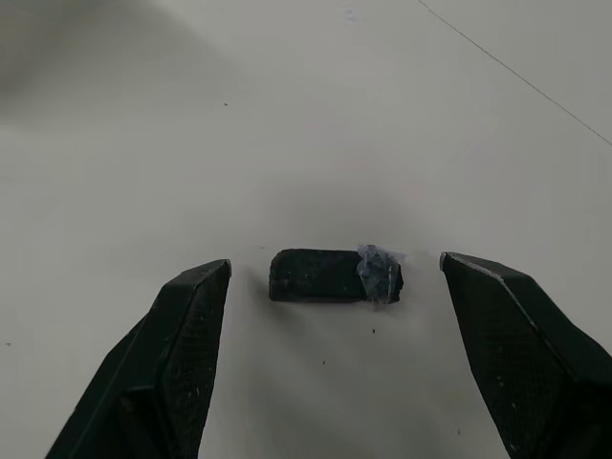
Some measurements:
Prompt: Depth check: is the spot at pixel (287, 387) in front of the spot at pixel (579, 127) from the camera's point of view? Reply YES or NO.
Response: YES.

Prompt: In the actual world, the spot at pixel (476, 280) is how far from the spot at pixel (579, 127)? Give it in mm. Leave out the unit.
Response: 134

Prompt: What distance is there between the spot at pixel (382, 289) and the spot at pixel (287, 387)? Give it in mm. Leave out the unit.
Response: 39

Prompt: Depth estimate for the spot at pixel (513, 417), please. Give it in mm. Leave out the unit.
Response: 69

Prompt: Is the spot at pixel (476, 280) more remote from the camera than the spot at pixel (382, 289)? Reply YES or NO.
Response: NO.

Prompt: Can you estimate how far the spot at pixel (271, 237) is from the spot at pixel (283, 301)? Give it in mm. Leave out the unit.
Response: 20

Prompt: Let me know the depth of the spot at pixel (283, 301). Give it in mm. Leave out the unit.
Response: 115

